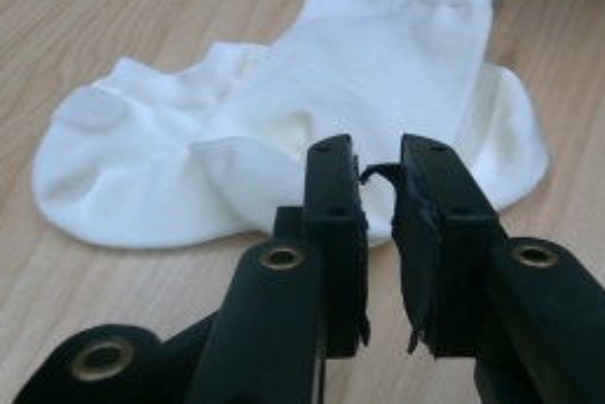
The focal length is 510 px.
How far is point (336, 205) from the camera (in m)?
0.09
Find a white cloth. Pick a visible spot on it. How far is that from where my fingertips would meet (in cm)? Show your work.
Where the fingertips would meet: at (388, 221), depth ≈ 11.2 cm
White cloth: at (172, 153), depth ≈ 17.1 cm
Forward = object depth − fingertip depth = 17.1 − 11.2 = 5.9 cm
Right of the fingertips ≈ -6.7 cm
Down from the fingertips ≈ -1.9 cm
Straight-line distance = √(forward² + right² + down²) = √(5.9² + (-6.7)² + (-1.9)²) = 9.1 cm
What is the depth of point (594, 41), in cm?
21.3
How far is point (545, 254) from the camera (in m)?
0.07
